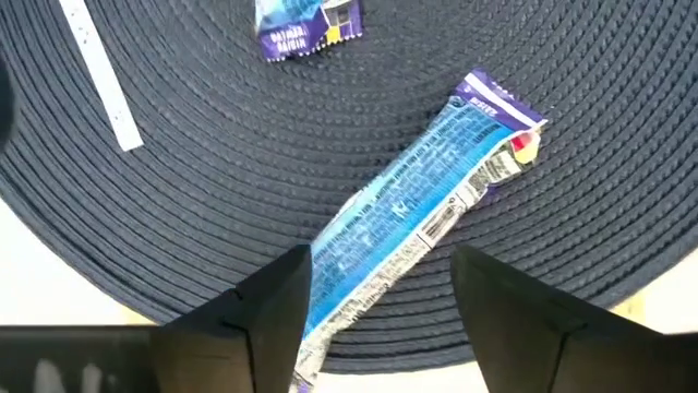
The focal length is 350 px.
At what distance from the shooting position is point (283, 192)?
0.149 metres

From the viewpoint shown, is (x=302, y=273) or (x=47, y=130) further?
(x=47, y=130)

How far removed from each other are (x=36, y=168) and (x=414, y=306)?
175mm

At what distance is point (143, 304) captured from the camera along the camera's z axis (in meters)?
0.154

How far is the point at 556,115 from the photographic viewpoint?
144 millimetres

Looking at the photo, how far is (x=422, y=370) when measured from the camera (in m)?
0.150

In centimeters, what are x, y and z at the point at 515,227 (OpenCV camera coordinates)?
(6.8, 1.1, 14.6)

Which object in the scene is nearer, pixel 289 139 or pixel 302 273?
pixel 302 273

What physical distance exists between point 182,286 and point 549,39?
18.5 centimetres

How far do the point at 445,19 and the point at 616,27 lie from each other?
6.9 cm

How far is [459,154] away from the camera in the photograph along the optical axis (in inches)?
4.93

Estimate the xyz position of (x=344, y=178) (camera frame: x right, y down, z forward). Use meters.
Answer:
(-0.003, -0.009, 0.148)

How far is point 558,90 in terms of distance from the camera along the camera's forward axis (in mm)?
143

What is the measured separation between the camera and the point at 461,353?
149 millimetres

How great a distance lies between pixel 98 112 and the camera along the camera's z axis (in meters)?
0.151

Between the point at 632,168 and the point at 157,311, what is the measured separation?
0.209 metres

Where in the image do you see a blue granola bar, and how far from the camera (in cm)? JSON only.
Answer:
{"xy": [420, 218], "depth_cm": 12.3}
